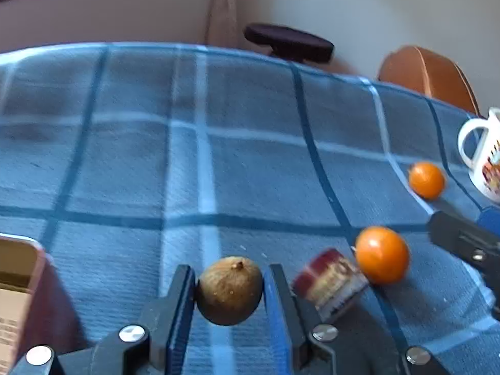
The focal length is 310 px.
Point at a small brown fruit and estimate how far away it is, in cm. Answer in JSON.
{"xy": [230, 286], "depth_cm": 11.1}
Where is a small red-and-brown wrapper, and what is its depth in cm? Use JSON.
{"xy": [329, 282], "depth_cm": 14.2}
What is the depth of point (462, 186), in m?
0.304
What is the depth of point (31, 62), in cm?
25.8
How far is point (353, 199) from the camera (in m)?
0.244
